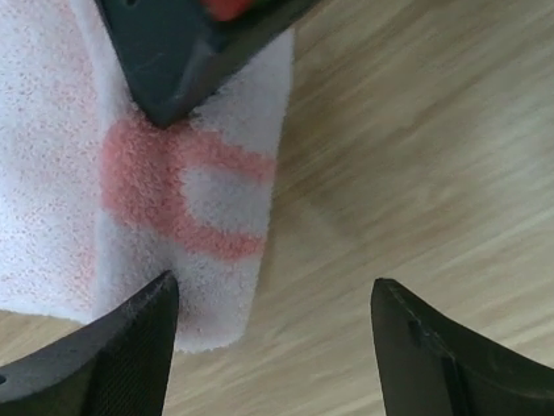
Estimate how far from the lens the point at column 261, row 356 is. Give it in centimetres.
18.9
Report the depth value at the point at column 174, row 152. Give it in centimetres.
13.7
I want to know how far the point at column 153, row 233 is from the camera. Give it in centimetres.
14.2
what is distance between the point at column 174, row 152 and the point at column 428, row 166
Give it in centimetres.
7.1
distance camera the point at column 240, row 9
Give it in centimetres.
5.3
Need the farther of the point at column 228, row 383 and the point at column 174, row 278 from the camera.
point at column 228, row 383
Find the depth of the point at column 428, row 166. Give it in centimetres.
14.7
